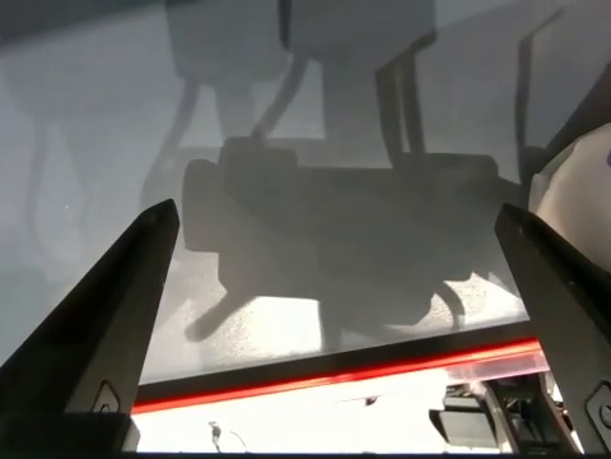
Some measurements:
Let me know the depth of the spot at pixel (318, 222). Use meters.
0.145 m.

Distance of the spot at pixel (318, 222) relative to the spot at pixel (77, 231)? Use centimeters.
8.5 cm.

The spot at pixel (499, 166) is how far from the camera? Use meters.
0.138 m.

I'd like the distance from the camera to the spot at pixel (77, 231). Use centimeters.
14.9 cm.

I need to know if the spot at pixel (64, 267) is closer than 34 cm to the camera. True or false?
True.

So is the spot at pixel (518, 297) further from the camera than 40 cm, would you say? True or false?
False.

